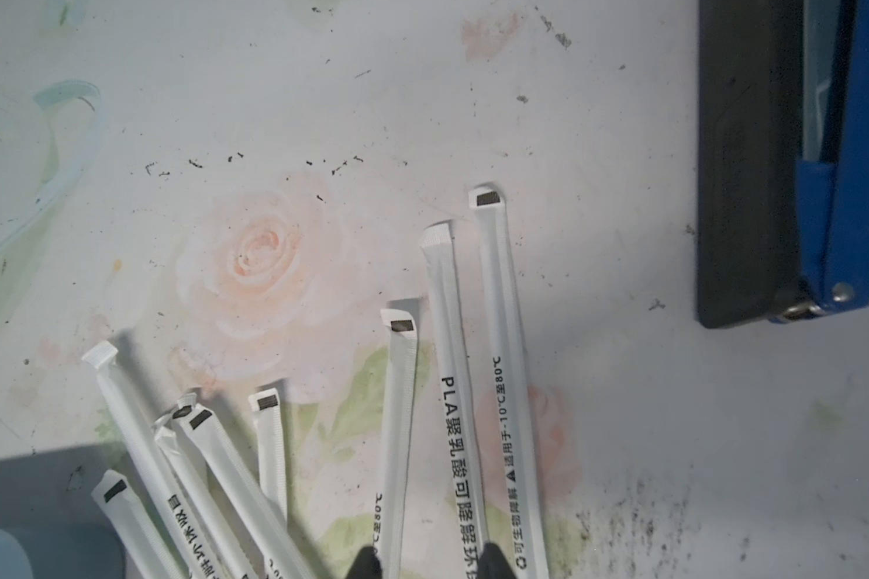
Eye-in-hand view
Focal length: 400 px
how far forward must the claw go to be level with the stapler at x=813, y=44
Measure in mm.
~108 mm.
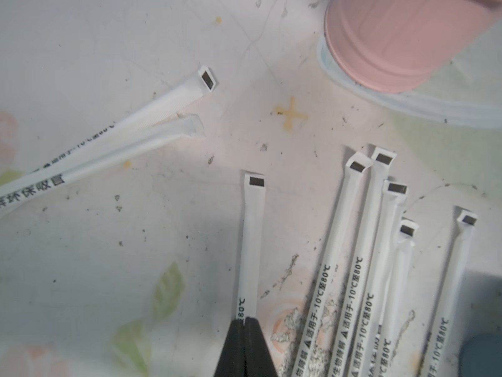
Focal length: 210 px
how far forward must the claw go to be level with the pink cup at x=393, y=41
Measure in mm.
~82 mm.
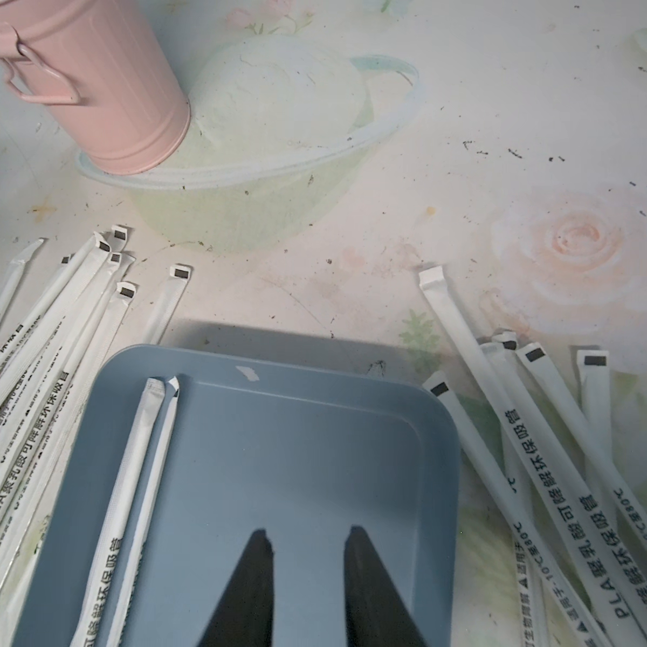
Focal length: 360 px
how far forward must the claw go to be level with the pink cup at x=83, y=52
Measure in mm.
~194 mm.
